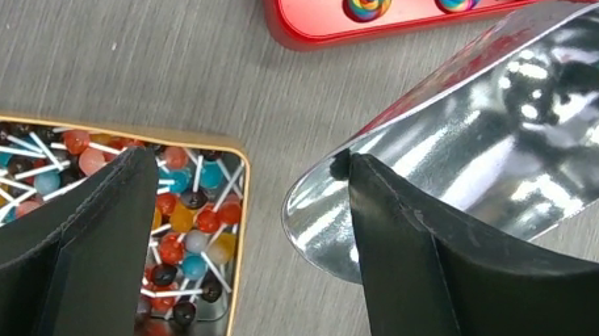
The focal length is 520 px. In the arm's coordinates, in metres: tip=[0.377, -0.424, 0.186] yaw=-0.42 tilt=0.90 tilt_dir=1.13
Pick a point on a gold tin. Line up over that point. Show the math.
Gold tin: pixel (184, 240)
Where the gripper would land: (244, 133)
Gap right in the picture ≈ -0.035 m
Gap up in the picture ≈ -0.063 m
Picture right, in the arm's axes = (cos(yaw), sin(yaw)) = (cos(-0.42), sin(-0.42)) = (0.913, -0.408)
Picture up, in the arm's axes = (-sin(yaw), cos(yaw)) = (0.408, 0.913)
Move = gap right * picture right + gap up * picture up = -0.035 * (0.913, -0.408) + (-0.063) * (0.408, 0.913) = (-0.058, -0.043) m
Goal = tip + move = (0.377, -0.424) + (-0.058, -0.043) = (0.319, -0.467) m
Distance to move = sqrt((-0.058)^2 + (-0.043)^2) = 0.072 m
Lined up to begin with (within 0.02 m)? 0.072 >= 0.02, so no
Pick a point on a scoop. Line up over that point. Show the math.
Scoop: pixel (497, 133)
Where the gripper would land: (244, 133)
Gap right in the picture ≈ 0.078 m
Gap up in the picture ≈ 0.007 m
Picture right, in the arm's axes = (cos(yaw), sin(yaw)) = (cos(-0.42), sin(-0.42)) = (0.913, -0.408)
Picture up, in the arm's axes = (-sin(yaw), cos(yaw)) = (0.408, 0.913)
Move = gap right * picture right + gap up * picture up = 0.078 * (0.913, -0.408) + 0.007 * (0.408, 0.913) = (0.074, -0.025) m
Goal = tip + move = (0.377, -0.424) + (0.074, -0.025) = (0.451, -0.449) m
Distance to move = sqrt(0.074^2 + (-0.025)^2) = 0.078 m
Lined up to begin with (within 0.02 m)? 0.078 >= 0.02, so no
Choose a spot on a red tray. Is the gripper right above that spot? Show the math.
Red tray: pixel (302, 15)
Where the gripper would land: (244, 133)
Gap right in the picture ≈ 0.035 m
Gap up in the picture ≈ 0.071 m
Picture right, in the arm's axes = (cos(yaw), sin(yaw)) = (cos(-0.42), sin(-0.42)) = (0.913, -0.408)
Picture up, in the arm's axes = (-sin(yaw), cos(yaw)) = (0.408, 0.913)
Move = gap right * picture right + gap up * picture up = 0.035 * (0.913, -0.408) + 0.071 * (0.408, 0.913) = (0.061, 0.051) m
Goal = tip + move = (0.377, -0.424) + (0.061, 0.051) = (0.438, -0.373) m
Distance to move = sqrt(0.061^2 + 0.051^2) = 0.080 m
Lined up (within 0.02 m)? 0.080 >= 0.02, so no
